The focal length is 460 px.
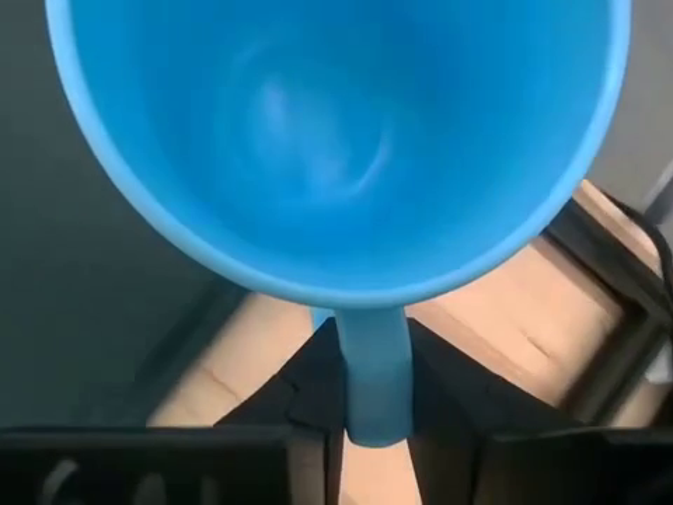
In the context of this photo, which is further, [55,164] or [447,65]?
[55,164]

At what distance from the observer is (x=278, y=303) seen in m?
0.241

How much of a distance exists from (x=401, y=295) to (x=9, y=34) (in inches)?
10.15

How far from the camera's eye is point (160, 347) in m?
0.227

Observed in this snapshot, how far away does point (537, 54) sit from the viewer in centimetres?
9.1

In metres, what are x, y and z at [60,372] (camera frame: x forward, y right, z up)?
(0.223, -0.138, -0.060)

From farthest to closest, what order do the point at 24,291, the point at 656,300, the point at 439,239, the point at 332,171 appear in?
1. the point at 656,300
2. the point at 24,291
3. the point at 332,171
4. the point at 439,239

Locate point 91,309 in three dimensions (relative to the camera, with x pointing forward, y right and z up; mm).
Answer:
(226, -123, -29)

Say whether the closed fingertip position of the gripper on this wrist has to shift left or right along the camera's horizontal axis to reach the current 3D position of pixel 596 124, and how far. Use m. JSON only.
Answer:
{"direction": "right", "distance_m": 0.034}

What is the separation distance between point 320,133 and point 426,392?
9.0cm

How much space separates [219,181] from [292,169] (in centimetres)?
2.5

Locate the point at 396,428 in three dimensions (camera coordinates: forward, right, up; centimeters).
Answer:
(8.9, 1.2, -3.4)

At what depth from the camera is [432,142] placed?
0.417 feet

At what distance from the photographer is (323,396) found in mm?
67

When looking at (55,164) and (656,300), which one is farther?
(656,300)

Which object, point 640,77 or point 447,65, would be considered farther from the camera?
point 640,77

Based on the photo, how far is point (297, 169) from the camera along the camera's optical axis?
0.141 m

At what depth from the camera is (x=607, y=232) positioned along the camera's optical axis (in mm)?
248

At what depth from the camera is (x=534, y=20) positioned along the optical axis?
0.091 m

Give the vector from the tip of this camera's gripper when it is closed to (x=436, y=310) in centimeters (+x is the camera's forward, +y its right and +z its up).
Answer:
(14.5, 4.7, -1.3)

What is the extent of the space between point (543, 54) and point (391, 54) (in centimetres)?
5.2

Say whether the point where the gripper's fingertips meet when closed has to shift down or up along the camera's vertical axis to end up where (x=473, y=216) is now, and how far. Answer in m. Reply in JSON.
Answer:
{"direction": "up", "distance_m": 0.027}

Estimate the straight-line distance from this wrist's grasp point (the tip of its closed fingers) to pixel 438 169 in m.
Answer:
0.046

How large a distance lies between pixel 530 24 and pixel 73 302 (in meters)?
0.228

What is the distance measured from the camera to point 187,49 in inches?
4.44

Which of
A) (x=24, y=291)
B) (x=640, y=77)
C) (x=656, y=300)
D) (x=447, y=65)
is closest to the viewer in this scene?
(x=447, y=65)

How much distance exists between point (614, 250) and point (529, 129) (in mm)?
196
